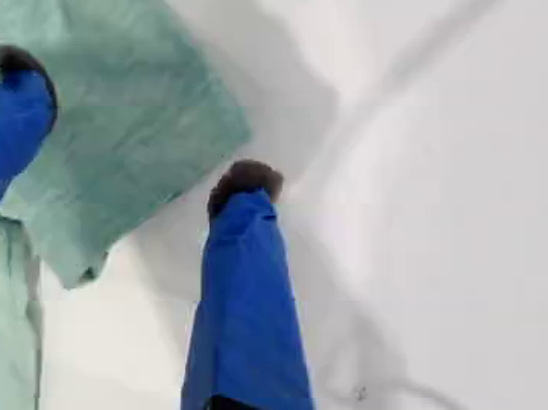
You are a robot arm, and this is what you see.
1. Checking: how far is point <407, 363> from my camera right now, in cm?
It's roughly 21.2 cm from the lens.
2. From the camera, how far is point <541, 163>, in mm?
That's 182 mm.
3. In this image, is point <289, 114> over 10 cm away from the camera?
yes
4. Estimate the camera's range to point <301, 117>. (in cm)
Maybe 19.7 cm.
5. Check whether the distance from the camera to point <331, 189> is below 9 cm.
no
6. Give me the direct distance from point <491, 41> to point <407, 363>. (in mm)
I get 90 mm.
